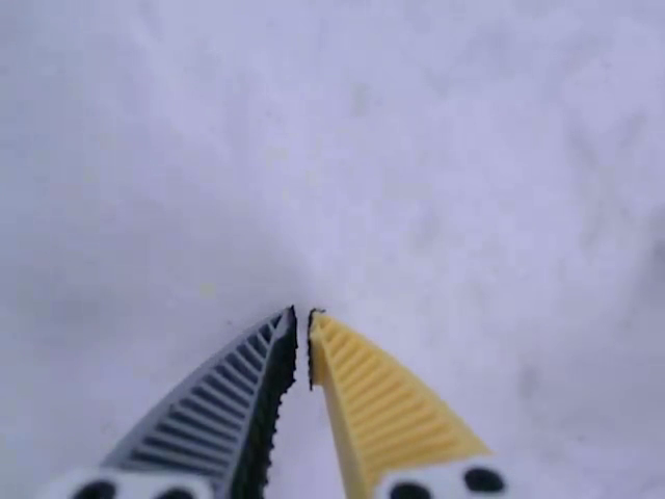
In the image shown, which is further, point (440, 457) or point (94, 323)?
point (94, 323)

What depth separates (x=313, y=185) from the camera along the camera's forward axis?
11.6 centimetres

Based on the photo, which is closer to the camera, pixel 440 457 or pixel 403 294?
pixel 440 457

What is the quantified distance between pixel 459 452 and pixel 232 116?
0.285 ft

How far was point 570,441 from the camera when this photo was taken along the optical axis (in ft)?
0.437

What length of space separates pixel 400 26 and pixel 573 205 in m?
0.058

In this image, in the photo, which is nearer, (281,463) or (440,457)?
(440,457)

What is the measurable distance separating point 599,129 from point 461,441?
0.250 ft

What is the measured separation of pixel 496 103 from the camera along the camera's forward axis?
0.353ft

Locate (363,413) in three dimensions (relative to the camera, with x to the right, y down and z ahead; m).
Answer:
(0.006, 0.032, 0.092)

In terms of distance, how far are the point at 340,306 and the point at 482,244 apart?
0.131 ft

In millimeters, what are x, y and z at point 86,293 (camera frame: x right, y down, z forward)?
(-68, 12, 130)

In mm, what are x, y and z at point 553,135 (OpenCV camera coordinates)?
(51, -27, 109)

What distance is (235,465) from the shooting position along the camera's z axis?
3.10 inches

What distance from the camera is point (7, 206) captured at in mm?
123

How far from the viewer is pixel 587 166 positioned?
0.110m

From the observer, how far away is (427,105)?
10.9cm

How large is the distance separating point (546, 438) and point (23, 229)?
15.4 centimetres

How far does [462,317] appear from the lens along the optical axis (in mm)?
124

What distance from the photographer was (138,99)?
11.3cm

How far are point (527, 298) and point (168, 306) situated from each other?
9.6 cm
